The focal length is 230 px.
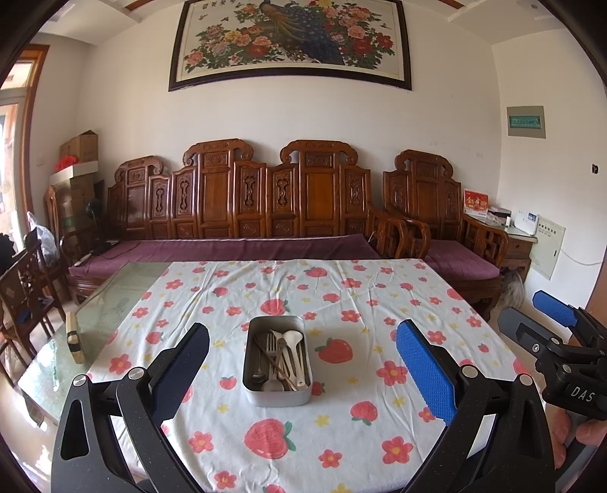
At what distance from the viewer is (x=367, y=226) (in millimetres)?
1503

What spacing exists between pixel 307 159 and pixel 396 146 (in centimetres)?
65.5

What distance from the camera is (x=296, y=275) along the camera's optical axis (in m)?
0.81

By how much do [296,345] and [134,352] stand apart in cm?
39.5

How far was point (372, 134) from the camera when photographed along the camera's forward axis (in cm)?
140.4

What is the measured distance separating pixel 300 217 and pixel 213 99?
41.80 inches

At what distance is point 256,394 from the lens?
0.33 meters

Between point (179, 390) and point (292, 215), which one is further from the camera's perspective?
point (292, 215)

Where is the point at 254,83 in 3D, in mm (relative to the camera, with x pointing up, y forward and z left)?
(1195, 1239, 333)

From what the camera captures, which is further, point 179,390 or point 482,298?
point 482,298

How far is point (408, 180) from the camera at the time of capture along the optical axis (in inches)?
57.78

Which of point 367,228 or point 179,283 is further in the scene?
point 367,228

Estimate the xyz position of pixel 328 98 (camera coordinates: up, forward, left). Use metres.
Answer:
(1.082, 1.306, -0.170)

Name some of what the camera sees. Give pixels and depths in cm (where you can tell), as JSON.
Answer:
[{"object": "flower-and-strawberry tablecloth", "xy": [341, 295], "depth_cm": 69.0}, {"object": "small wooden block", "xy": [74, 337]}, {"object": "carved wooden sofa", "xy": [265, 211], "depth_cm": 147.5}, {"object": "bare glass", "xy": [121, 288]}, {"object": "rectangular metal tin", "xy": [277, 393], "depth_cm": 32.9}]

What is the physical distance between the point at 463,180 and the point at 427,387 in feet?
6.64

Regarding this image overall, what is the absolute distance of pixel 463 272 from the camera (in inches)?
40.25

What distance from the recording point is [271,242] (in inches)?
54.77

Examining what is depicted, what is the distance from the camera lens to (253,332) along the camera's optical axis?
0.50 meters
